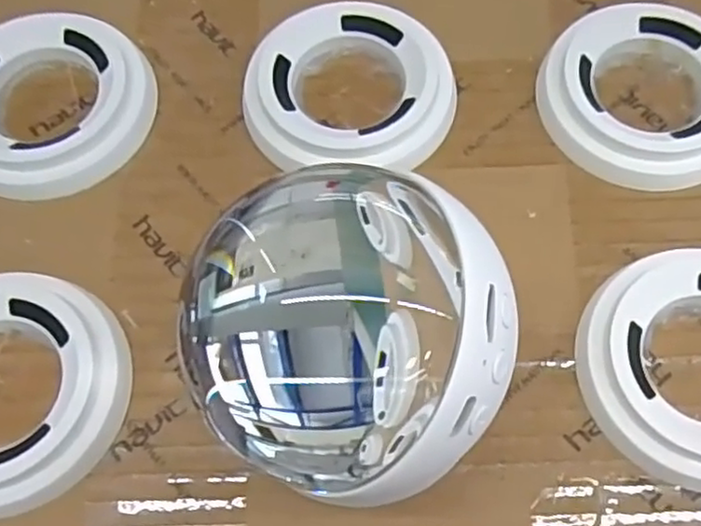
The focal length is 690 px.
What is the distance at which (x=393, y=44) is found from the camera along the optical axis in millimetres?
249

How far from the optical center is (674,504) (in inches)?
7.28

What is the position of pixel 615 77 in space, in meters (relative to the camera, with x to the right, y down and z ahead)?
(0.095, -0.065, 0.248)

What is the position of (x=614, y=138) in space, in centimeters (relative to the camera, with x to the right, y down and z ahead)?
(8.7, -4.0, 22.8)

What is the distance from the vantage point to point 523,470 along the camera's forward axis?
0.19 m

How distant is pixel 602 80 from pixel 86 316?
7.49 inches

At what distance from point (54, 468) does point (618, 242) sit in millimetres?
182

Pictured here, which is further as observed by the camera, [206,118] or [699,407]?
[206,118]

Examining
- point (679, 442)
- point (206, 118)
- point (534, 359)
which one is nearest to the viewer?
point (679, 442)

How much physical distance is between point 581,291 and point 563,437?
0.155ft

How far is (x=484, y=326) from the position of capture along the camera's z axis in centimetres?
13.9

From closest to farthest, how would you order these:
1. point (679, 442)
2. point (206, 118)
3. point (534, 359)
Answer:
point (679, 442) < point (534, 359) < point (206, 118)

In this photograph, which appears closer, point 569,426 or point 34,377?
point 569,426

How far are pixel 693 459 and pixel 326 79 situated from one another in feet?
0.56

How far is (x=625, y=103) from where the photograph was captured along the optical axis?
244 mm

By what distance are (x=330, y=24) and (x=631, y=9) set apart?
0.347 feet

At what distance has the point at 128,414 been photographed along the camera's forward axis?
20.4 cm

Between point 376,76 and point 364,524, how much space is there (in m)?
0.15

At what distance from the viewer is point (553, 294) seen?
8.44 inches

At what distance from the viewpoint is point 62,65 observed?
262mm

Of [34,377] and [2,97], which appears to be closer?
[34,377]

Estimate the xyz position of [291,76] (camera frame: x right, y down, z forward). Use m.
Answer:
(-0.020, -0.064, 0.248)

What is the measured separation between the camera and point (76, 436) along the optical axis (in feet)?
0.64
